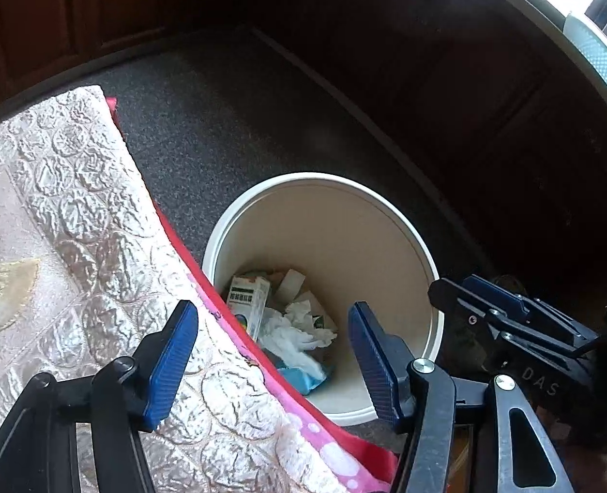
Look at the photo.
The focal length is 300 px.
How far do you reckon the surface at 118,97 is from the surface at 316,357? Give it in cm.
approx. 108.4 cm

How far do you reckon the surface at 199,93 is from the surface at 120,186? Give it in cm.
approx. 101.0 cm

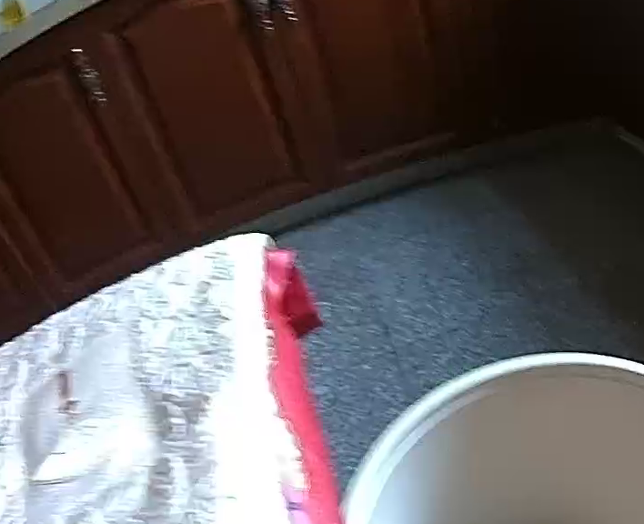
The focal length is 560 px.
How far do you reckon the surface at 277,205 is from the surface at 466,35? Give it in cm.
approx. 64.1 cm

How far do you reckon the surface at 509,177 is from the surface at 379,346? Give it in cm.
approx. 66.2 cm

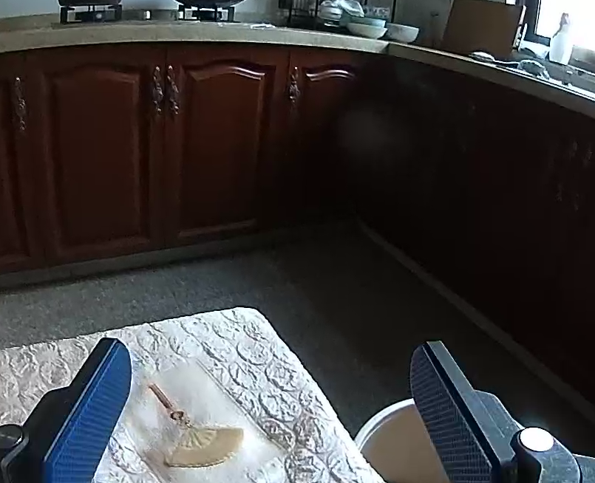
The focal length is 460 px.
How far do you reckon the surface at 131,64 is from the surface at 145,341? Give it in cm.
approx. 97.1 cm

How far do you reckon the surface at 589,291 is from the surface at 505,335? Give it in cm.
approx. 34.4 cm

